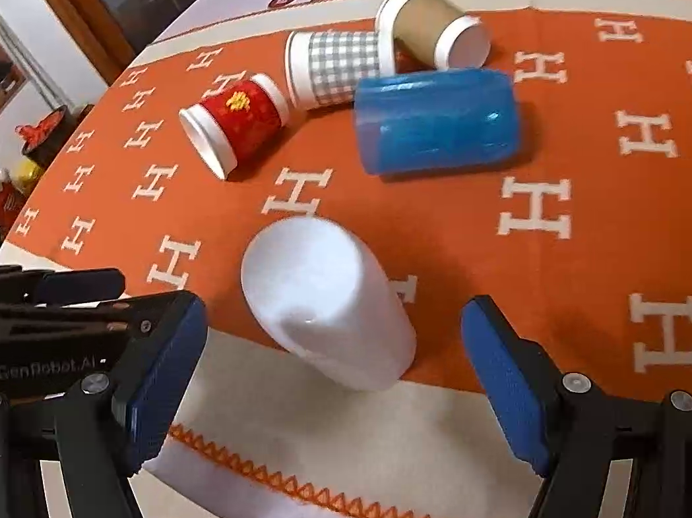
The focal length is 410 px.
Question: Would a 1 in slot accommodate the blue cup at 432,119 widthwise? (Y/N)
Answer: N

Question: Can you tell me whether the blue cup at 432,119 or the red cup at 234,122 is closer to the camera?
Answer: the blue cup

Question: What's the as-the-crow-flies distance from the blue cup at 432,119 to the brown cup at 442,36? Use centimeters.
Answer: roughly 10.6 cm

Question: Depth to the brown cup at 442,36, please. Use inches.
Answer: roughly 12.2 in

